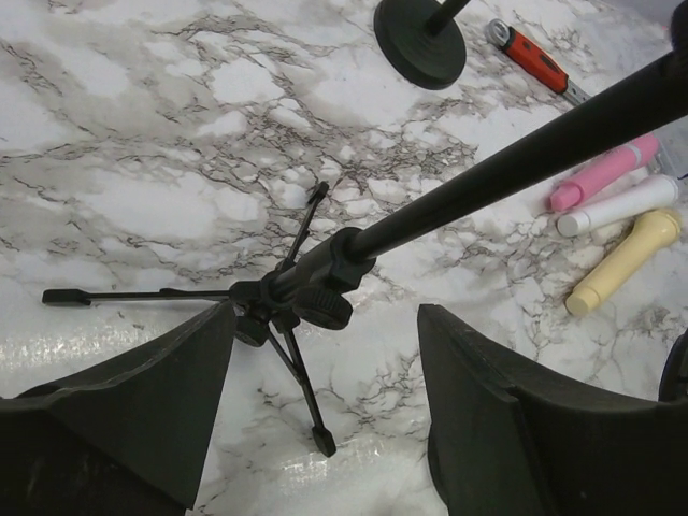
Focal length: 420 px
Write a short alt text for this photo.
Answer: A robot gripper reaches toward a black stand on a marble-patterned surface.
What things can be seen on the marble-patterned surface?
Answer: A tripod stand, a round black base, a red-and-black handled tool, and pink, white and yellow cylindrical objects
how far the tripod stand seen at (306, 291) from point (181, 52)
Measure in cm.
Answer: Straight line: 25.5 cm.
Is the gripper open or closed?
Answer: Open
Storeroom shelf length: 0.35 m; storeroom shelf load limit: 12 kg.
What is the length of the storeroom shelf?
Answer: 0.35 m
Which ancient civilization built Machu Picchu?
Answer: The Inca
